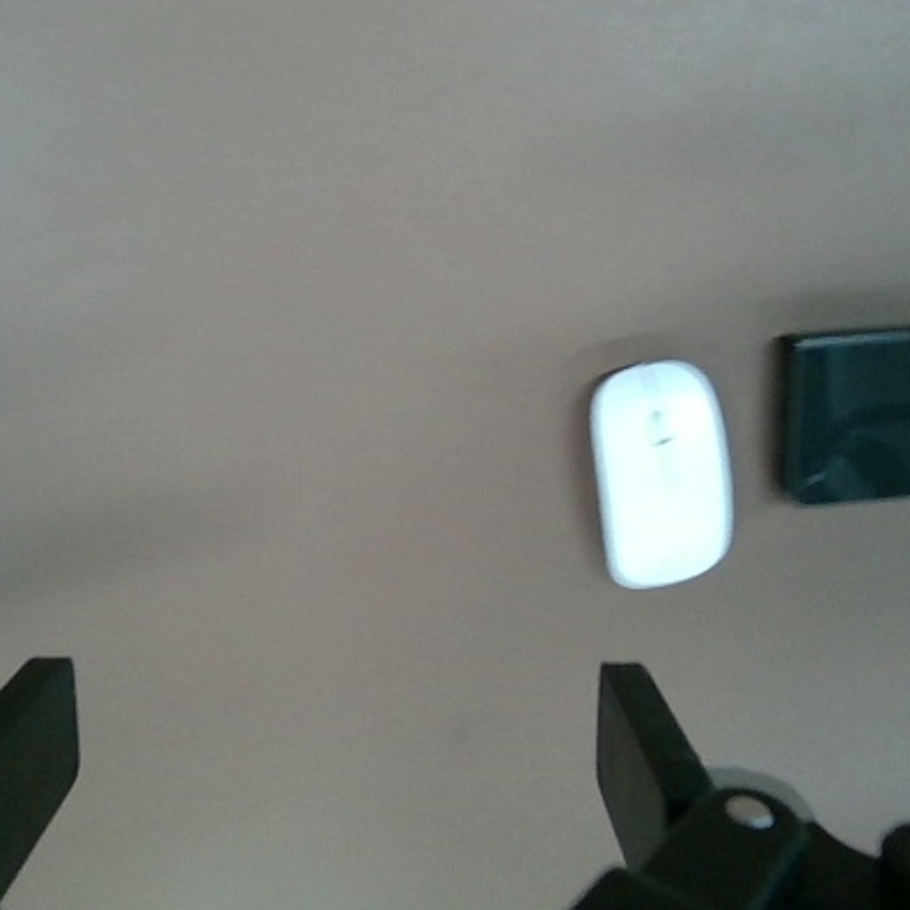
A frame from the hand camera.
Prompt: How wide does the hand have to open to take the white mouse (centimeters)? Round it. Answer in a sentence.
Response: To fit around the white mouse, the fingers should spread 6 centimeters.

